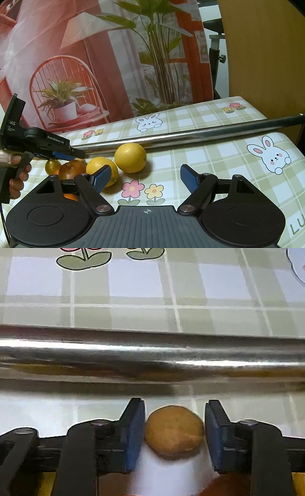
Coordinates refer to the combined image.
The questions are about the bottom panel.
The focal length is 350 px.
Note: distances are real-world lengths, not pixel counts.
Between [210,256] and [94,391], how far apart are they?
0.136 metres

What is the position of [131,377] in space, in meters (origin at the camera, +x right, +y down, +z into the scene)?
(-0.010, 0.003, 0.174)

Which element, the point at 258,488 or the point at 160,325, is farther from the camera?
the point at 160,325

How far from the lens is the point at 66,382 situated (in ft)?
0.598

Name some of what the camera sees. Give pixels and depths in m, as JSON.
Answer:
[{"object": "long shiny metal rod", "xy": [161, 349], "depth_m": 0.174}, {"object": "small round brown fruit", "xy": [175, 430], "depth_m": 0.162}]

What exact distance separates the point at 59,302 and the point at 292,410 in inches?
6.19

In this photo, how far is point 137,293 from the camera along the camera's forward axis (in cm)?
21.6

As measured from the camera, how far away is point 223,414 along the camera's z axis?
12.8 centimetres

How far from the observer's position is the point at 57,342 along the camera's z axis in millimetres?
163

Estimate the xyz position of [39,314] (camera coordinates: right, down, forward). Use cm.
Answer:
(-6.7, -3.2, 19.5)

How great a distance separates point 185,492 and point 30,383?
98mm

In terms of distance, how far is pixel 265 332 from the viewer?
8.84 inches

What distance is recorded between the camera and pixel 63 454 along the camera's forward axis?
0.287 feet

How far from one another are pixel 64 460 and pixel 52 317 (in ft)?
0.424

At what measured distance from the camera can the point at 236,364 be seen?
0.183 meters

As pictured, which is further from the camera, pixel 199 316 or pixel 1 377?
pixel 199 316

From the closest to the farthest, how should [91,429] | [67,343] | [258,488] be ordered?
[258,488], [91,429], [67,343]

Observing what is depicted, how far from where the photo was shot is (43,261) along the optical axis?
212 millimetres
